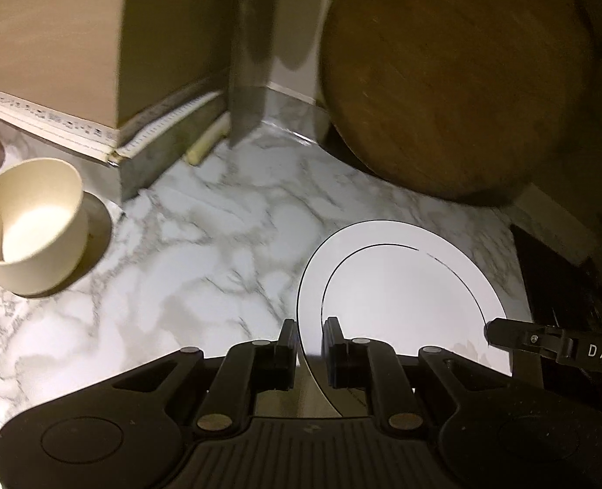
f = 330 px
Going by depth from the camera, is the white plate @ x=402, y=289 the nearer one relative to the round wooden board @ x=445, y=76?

Yes

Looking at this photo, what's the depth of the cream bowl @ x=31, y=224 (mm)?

227 millimetres

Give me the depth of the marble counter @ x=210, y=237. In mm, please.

285 millimetres

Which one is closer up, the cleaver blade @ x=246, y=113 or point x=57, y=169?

Point x=57, y=169

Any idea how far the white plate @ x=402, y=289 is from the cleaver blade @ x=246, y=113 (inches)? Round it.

12 inches

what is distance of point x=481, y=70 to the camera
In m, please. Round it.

0.29 metres

